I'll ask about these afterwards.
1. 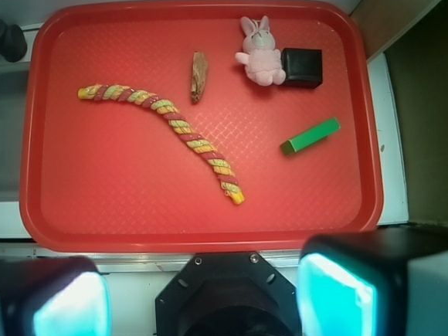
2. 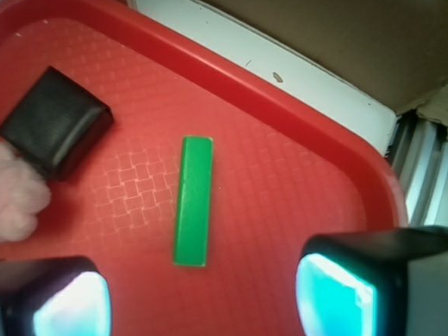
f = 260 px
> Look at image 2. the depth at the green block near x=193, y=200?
12.6 cm
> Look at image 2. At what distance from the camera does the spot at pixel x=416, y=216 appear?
16.0 cm
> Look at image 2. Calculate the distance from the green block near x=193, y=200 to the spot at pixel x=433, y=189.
15.7 cm
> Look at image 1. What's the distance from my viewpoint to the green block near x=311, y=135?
28.6 cm
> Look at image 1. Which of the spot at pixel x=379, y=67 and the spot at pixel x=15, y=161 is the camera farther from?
the spot at pixel x=379, y=67
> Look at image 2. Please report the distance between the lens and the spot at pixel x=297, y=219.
15.7 cm
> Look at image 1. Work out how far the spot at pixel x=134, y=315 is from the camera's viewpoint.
26.5 cm
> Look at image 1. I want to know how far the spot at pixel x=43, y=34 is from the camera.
27.3 cm
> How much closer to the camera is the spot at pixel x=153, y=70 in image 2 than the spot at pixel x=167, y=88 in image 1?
13.6 cm
